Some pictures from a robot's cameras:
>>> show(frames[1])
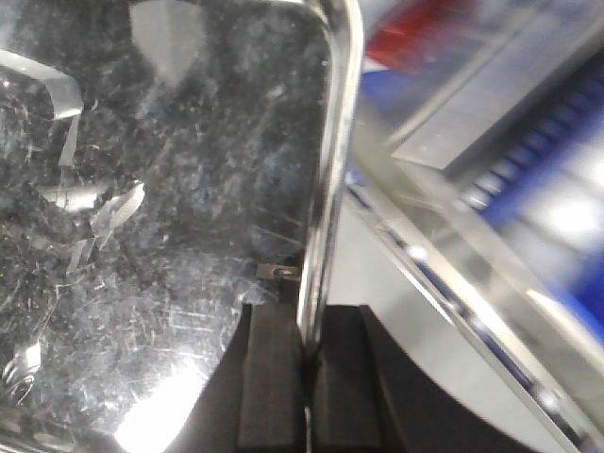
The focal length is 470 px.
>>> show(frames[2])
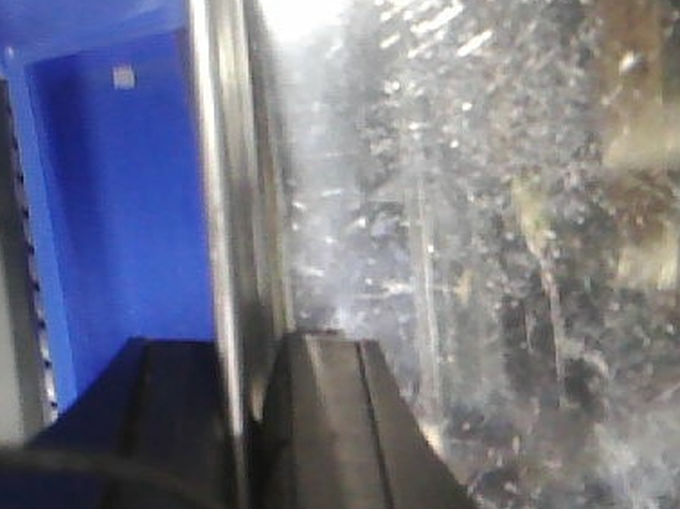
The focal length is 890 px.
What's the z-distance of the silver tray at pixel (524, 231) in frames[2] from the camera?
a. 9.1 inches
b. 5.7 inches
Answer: b
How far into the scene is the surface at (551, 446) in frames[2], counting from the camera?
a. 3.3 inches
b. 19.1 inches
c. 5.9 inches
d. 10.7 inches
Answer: c
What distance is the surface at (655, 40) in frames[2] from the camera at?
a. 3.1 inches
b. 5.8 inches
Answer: b
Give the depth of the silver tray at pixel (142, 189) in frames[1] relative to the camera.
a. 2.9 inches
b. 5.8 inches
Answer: b
